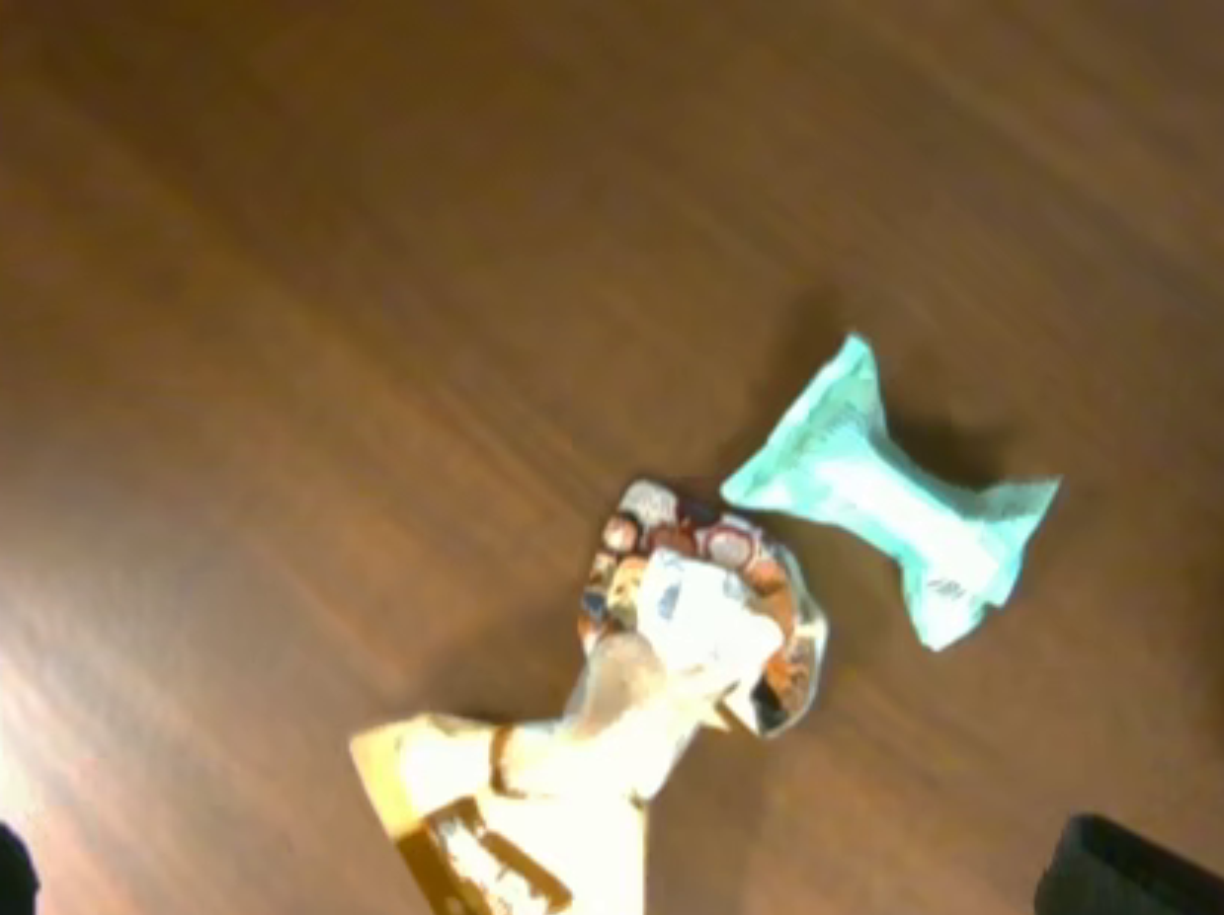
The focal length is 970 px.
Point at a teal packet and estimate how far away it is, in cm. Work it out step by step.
Pixel: (831, 475)
Edges: (786, 413), (1016, 581)
Apparent size = sqrt((1016 - 786)**2 + (581 - 413)**2) = 285 px
Actual size ~ 11.1 cm
Depth = focal length * actual size / apparent size = 970 * 11.1 / 285 = 37.8 cm
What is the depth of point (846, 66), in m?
0.457
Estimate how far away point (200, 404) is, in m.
0.445
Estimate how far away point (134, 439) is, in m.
0.444
